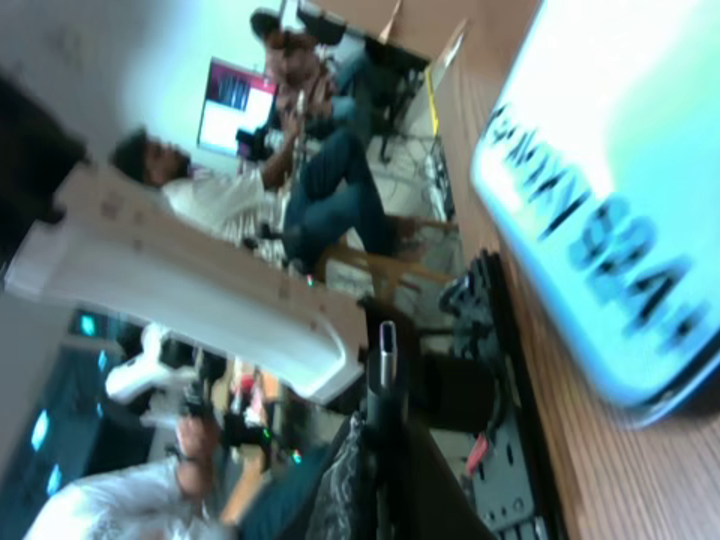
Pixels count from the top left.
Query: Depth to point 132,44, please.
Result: about 3.09 m
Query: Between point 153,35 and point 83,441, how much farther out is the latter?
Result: about 0.47 m
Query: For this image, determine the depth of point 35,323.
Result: about 3.46 m
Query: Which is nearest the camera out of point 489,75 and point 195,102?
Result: point 489,75
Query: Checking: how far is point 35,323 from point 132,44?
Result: about 1.96 m
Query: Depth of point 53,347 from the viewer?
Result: about 3.51 m
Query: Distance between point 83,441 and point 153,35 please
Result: about 2.77 m
